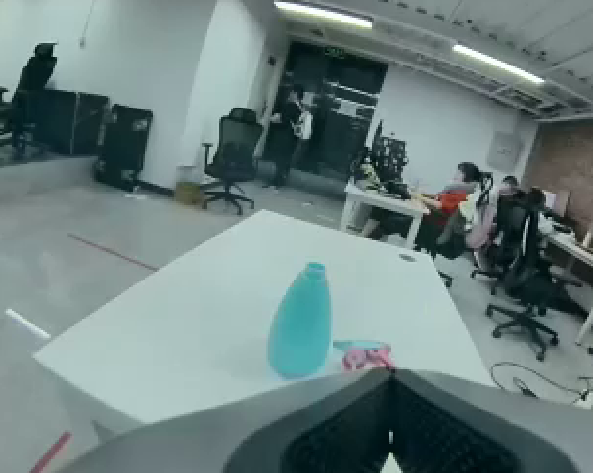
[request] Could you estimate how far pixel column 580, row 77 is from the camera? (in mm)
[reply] I'd estimate 2293 mm.
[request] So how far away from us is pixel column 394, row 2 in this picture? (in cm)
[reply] Around 282.6 cm.
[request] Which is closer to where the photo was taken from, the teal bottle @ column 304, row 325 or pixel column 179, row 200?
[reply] The teal bottle @ column 304, row 325 is the nearer one.
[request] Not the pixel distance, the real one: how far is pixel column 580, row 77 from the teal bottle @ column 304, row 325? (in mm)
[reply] Looks like 4488 mm.
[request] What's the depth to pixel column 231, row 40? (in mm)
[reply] It's roughly 3327 mm from the lens.
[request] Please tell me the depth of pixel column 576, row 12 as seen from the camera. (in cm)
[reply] Maybe 143.1 cm.
